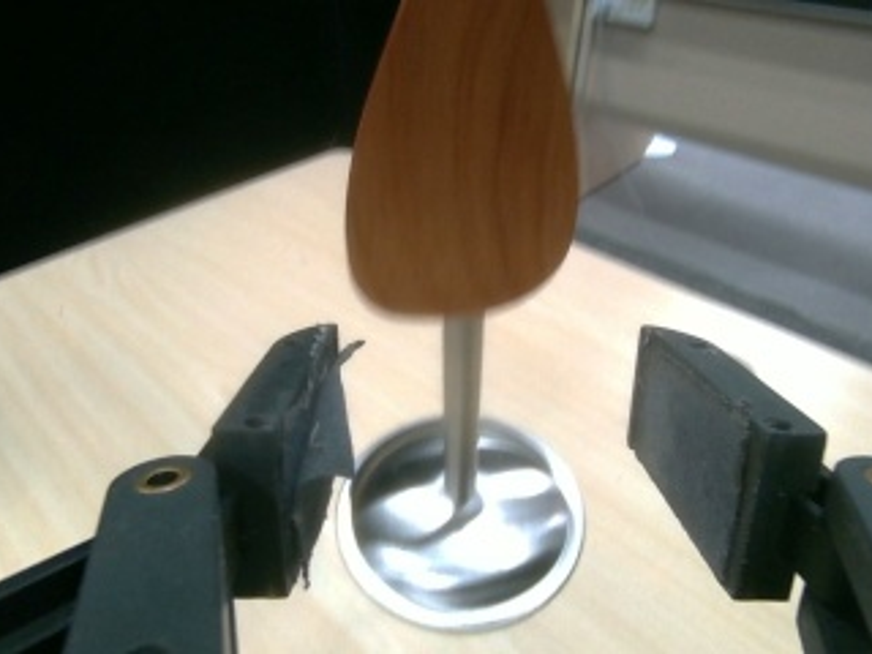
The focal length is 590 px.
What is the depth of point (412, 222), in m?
0.166
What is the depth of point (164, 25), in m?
0.974
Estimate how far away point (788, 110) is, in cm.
151.1
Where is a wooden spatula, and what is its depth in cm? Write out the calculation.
Position in the image: (464, 175)
Edges: (352, 158), (573, 158)
Apparent size = 573 - 352 = 221 px
True size ≈ 6.0 cm
Depth = focal length * true size / apparent size = 590 * 6.0 / 221 = 16.0 cm
